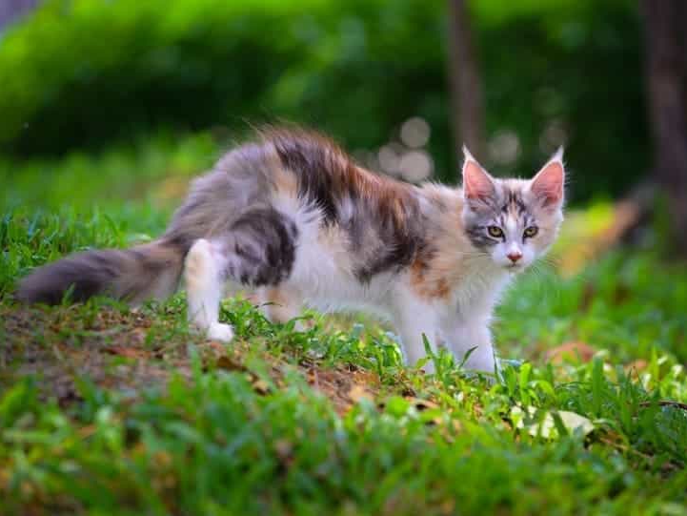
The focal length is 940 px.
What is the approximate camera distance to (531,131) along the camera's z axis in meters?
10.4

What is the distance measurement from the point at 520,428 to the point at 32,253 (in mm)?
2373

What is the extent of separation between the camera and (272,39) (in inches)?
441

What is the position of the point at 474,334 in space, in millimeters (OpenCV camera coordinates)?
(654, 382, 4704)

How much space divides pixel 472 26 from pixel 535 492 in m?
7.07

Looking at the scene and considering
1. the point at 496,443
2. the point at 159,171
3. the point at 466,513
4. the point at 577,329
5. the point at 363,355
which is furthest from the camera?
the point at 159,171

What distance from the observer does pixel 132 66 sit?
11630mm

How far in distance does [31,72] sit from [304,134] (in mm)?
8503

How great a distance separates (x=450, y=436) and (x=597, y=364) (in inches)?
43.7

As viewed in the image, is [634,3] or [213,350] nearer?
[213,350]

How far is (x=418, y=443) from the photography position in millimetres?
3068

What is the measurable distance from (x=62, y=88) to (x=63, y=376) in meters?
9.31

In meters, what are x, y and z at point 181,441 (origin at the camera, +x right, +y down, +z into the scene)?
(-0.48, 0.54, 2.77)

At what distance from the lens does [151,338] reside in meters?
3.52

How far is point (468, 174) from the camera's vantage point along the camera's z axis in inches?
177

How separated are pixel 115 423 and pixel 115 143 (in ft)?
30.6

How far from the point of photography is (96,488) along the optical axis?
104 inches

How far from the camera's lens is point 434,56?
10701 mm

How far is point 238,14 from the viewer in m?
11.5

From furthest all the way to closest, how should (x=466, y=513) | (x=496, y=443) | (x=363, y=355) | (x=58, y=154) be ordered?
(x=58, y=154)
(x=363, y=355)
(x=496, y=443)
(x=466, y=513)

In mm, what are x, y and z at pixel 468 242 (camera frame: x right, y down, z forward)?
(597, -73, 4494)

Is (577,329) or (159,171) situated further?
(159,171)

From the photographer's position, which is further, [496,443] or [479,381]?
[479,381]
